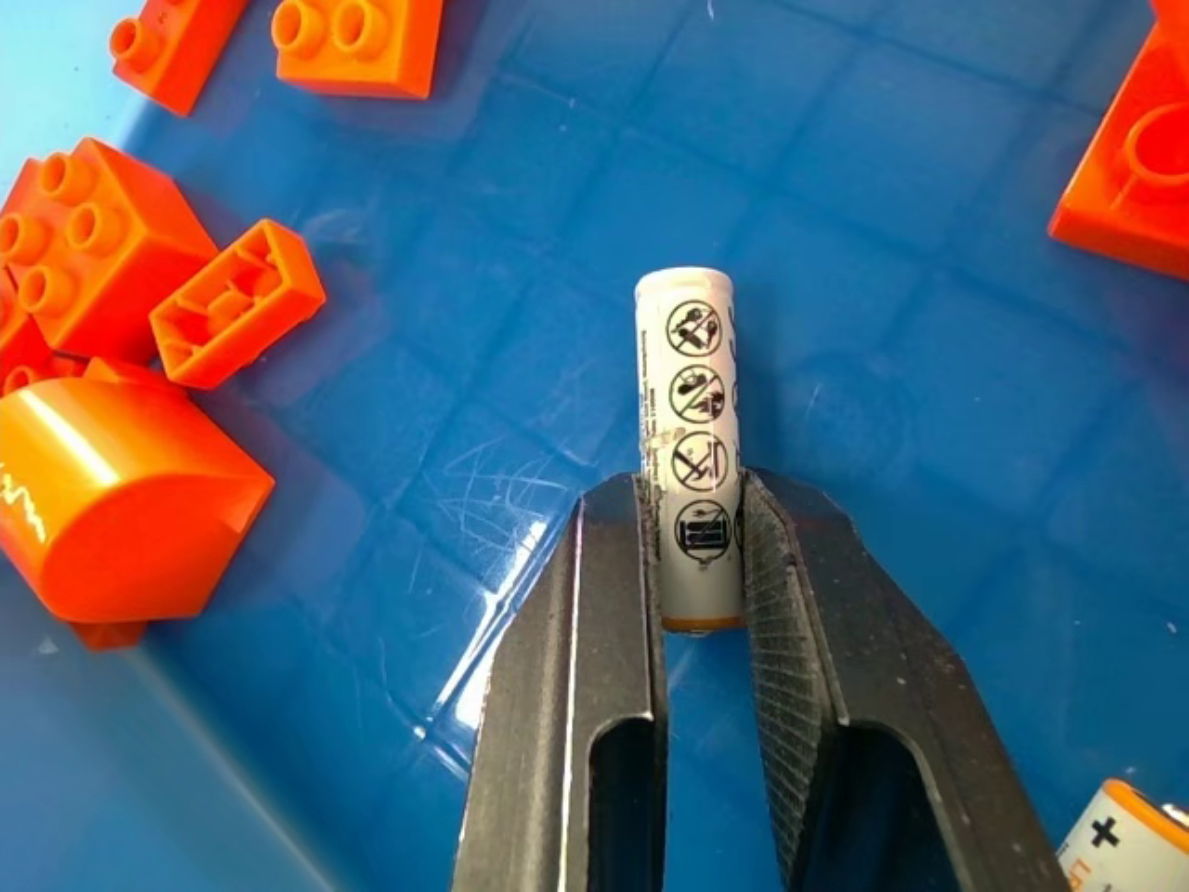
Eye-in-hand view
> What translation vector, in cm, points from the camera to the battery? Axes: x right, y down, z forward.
(1.4, 0.3, 9.4)
